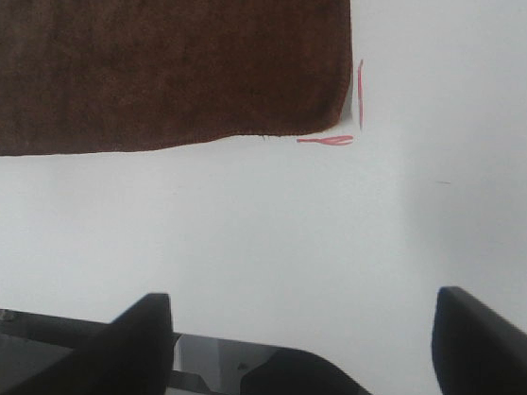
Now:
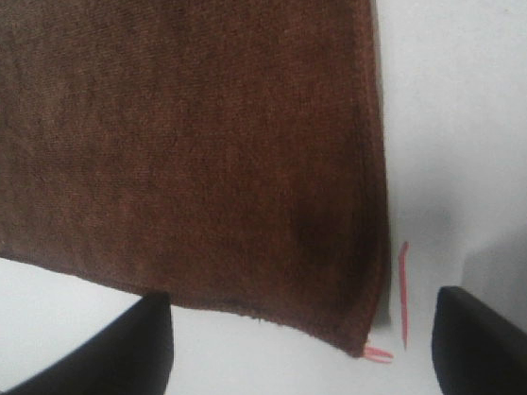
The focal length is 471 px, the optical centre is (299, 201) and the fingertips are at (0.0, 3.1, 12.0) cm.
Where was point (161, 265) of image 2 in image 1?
[186, 119]
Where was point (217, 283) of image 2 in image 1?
[232, 120]
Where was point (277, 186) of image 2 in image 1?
[282, 40]
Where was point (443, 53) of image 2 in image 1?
out of view
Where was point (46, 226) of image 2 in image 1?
[79, 116]
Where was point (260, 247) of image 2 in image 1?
[266, 86]
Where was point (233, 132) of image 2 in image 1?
[253, 10]
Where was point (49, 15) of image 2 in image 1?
out of view
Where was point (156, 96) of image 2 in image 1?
out of view
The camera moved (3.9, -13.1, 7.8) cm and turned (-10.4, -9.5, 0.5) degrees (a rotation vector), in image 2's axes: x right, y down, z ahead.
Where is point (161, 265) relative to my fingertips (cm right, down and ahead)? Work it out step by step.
Match in image 1: (186, 119)
Lens distortion: small
With the camera's turn undone = (186, 119) rotated by (10.4, 9.5, -0.5) degrees = (262, 31)
Parallax in y = 31 - 265 = -234 px
Pixels from centre = 31 - 201 = -170 px
Depth = (focal length · move down - pixels from centre · move ahead) / parallax = (471 · (-13.1) - (-170) · 7.8) / (-234) = (-6170.1 - (-1326)) / (-234) = -4844.1 / (-234) = 20.7 cm
Right of the camera = (x - centre x) · depth / focal length = (161 - 299) · 20.7 / 471 = -6.1 cm
Down from the camera = (y - centre y) · depth / focal length = (265 - 201) · 20.7 / 471 = 2.8 cm
From the fingertips = (right, down, depth) - fingertips = (-6.1, 2.8, 20.7) - (0.0, 3.1, 12.0) = (-6.1, -0.3, 8.7) cm
Would closing now pinch that exact spot? no
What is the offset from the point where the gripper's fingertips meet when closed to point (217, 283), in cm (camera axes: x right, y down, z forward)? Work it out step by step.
Match in image 1: (232, 120)
Lens distortion: small
With the camera's turn undone = (232, 120) rotated by (10.4, 9.5, -0.5) degrees = (308, 30)
Parallax in y = 30 - 283 = -253 px
Pixels from centre = 30 - 201 = -171 px
Depth = (focal length · move down - pixels from centre · move ahead) / parallax = (471 · (-13.1) - (-171) · 7.8) / (-253) = (-6170.1 - (-1333.8)) / (-253) = -4836.3 / (-253) = 19.1 cm
Right of the camera = (x - centre x) · depth / focal length = (217 - 299) · 19.1 / 471 = -3.3 cm
Down from the camera = (y - centre y) · depth / focal length = (283 - 201) · 19.1 / 471 = 3.3 cm
From the fingertips = (right, down, depth) - fingertips = (-3.3, 3.3, 19.1) - (0.0, 3.1, 12.0) = (-3.3, 0.2, 7.1) cm
Would closing now pinch that exact spot? no
